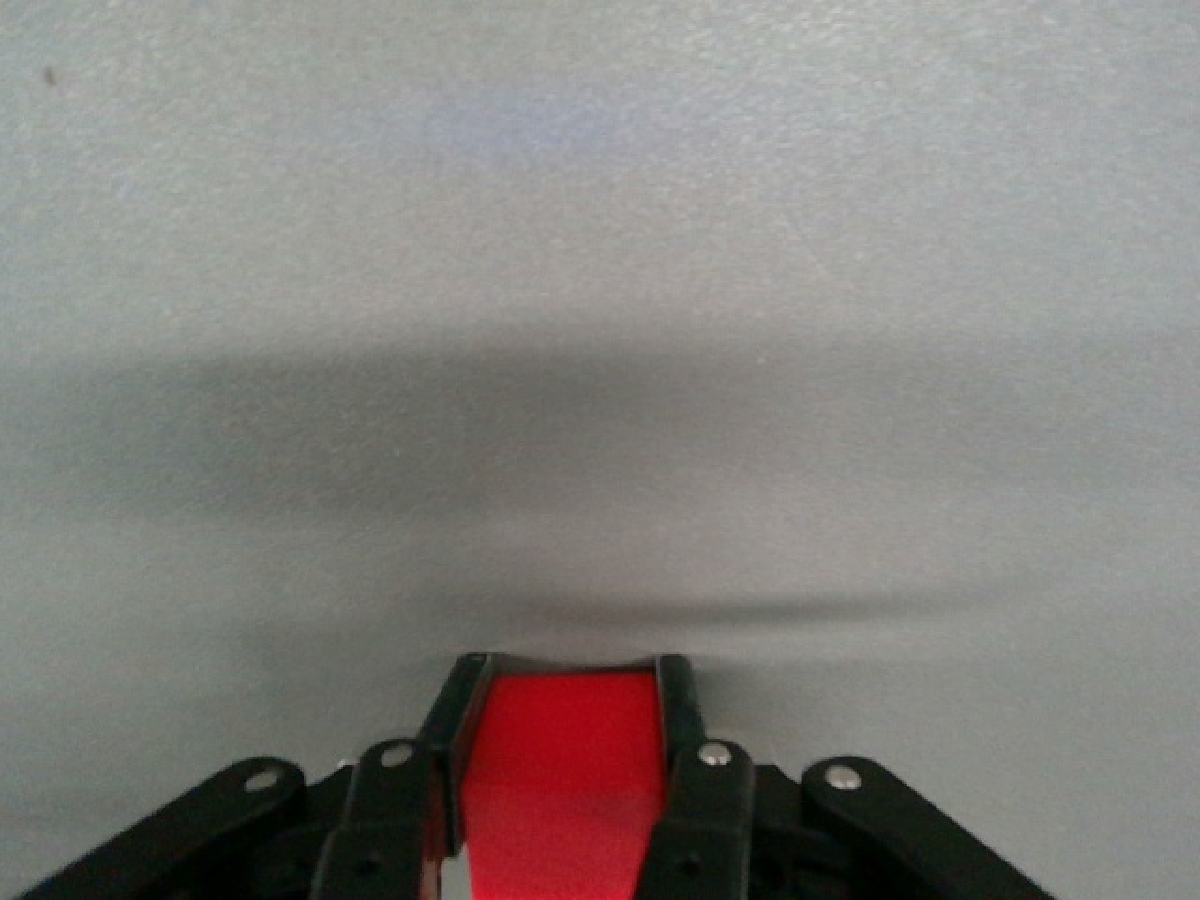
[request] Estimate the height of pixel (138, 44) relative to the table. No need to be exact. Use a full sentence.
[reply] Relative to the table, the height of pixel (138, 44) is 0 mm.
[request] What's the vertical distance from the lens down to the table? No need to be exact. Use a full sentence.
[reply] The lens's height over the table is 136 mm.
